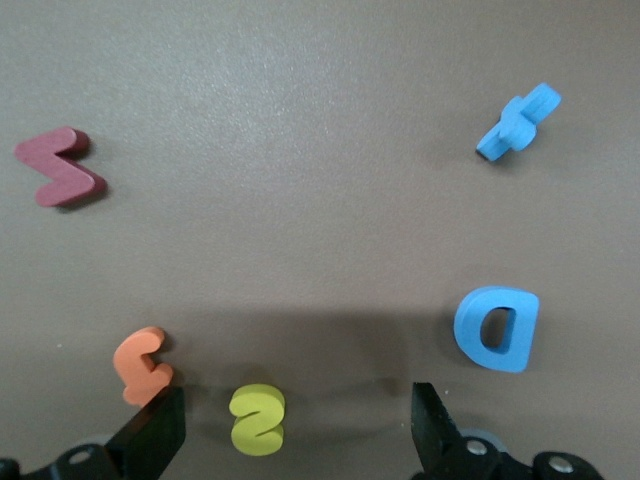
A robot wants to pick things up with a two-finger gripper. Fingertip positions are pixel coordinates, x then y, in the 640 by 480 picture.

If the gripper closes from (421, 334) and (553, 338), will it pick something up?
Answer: Yes

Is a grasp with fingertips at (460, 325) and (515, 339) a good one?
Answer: No

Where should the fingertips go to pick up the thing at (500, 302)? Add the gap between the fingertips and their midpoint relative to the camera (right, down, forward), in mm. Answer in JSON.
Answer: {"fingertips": [[425, 320], [551, 330]], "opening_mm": 50, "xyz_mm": [64, 32, 150]}

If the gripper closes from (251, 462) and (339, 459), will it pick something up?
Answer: No

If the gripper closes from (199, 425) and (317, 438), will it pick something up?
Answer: Yes

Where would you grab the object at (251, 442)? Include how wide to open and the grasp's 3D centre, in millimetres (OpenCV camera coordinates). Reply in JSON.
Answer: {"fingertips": [[206, 413], [312, 415]], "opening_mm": 41, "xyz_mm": [-25, 66, 150]}

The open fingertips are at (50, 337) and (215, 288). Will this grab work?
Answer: No

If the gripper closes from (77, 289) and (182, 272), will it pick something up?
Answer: No

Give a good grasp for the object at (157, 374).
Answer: [[97, 369], [199, 350]]

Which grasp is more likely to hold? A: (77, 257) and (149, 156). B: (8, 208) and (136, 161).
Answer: B

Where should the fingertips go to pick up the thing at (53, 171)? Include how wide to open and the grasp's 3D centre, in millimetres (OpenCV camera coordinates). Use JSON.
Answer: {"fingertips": [[8, 191], [123, 148]], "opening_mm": 45, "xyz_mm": [-94, -27, 141]}

